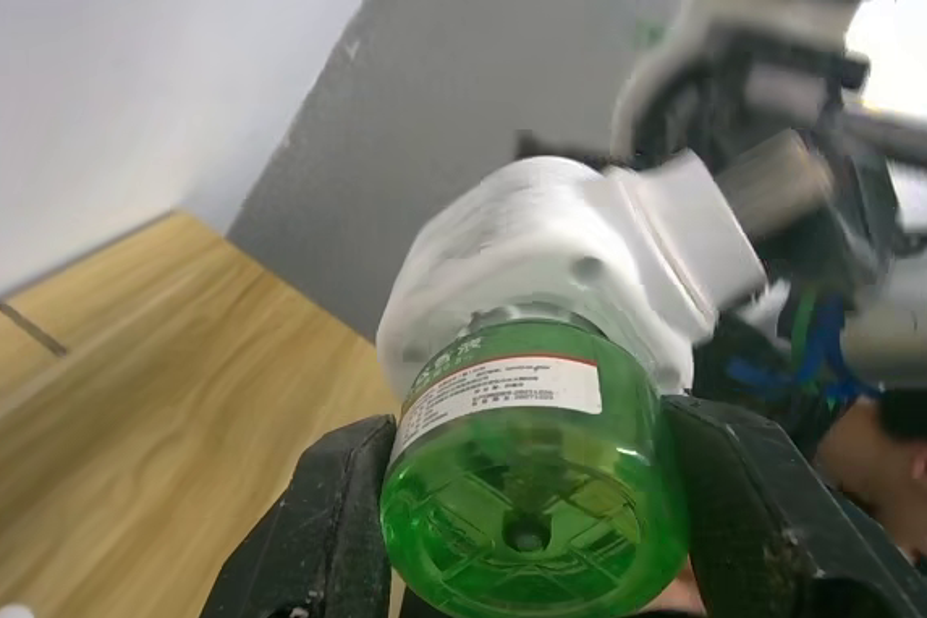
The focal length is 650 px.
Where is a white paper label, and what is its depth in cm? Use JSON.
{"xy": [521, 380], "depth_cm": 8.7}
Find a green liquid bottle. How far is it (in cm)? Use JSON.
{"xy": [533, 505], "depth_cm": 8.7}
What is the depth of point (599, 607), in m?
0.095
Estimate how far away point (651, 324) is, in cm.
11.0
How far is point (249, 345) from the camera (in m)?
0.474
